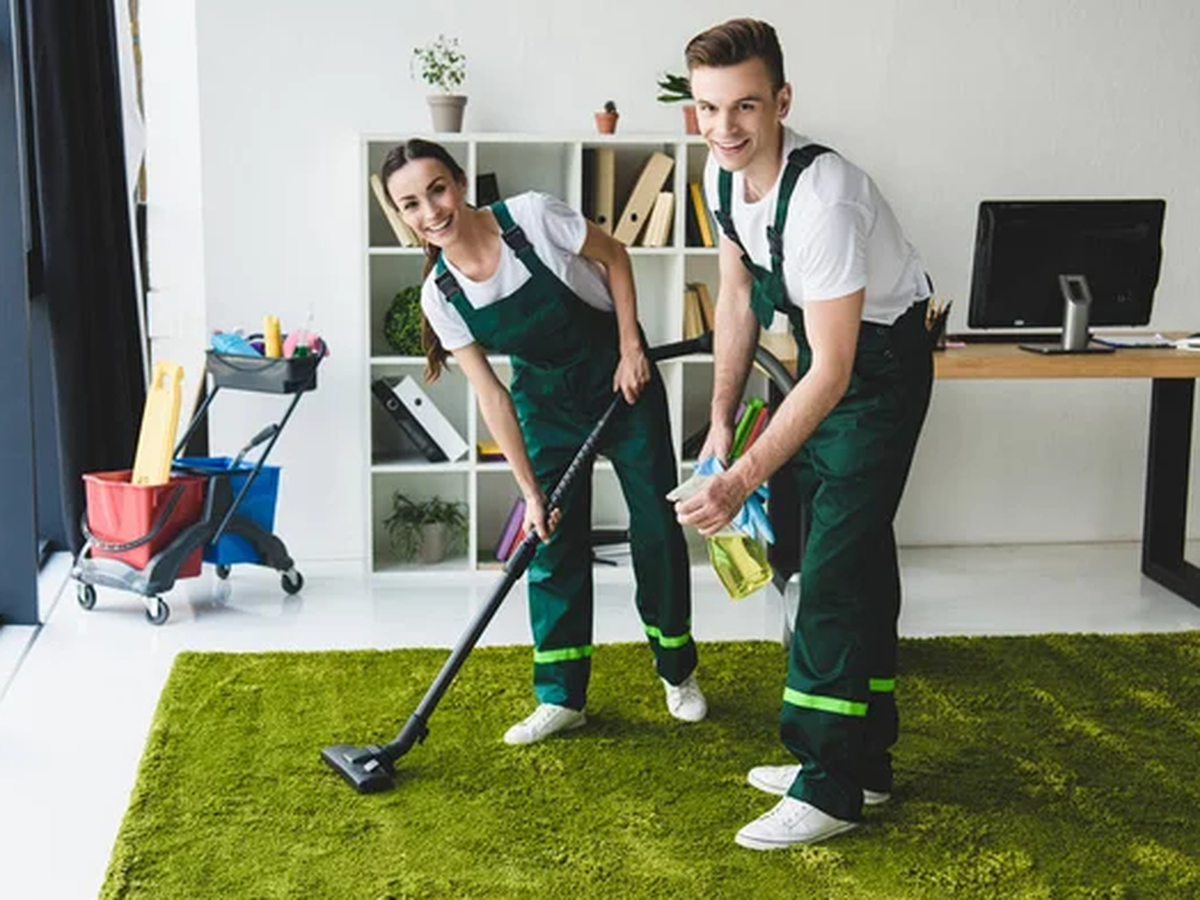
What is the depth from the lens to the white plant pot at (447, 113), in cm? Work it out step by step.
Edges: (447, 92), (447, 133)
True size parallel to the image plane ≈ 13.0 cm
Size in the image = 133 - 92 = 41 px
Focal length ≈ 1580 px
Depth = focal length · true size / size in the image = 1580 · 13.0 / 41 = 501.0 cm
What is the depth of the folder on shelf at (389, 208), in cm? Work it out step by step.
Edges: (370, 175), (414, 247)
True size parallel to the image plane ≈ 26.8 cm
Size in the image = √((414 - 370)² + (247 - 175)²) = 84 px
Depth = focal length · true size / size in the image = 1580 · 26.8 / 84 = 504.1 cm
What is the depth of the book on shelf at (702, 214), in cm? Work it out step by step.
Edges: (693, 182), (710, 247)
True size parallel to the image plane ≈ 22.2 cm
Size in the image = √((710 - 693)² + (247 - 182)²) = 67 px
Depth = focal length · true size / size in the image = 1580 · 22.2 / 67 = 523.5 cm
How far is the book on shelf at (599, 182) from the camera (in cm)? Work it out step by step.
Edges: (605, 145), (605, 227)
True size parallel to the image plane ≈ 26.6 cm
Size in the image = 227 - 145 = 82 px
Depth = focal length · true size / size in the image = 1580 · 26.6 / 82 = 512.5 cm
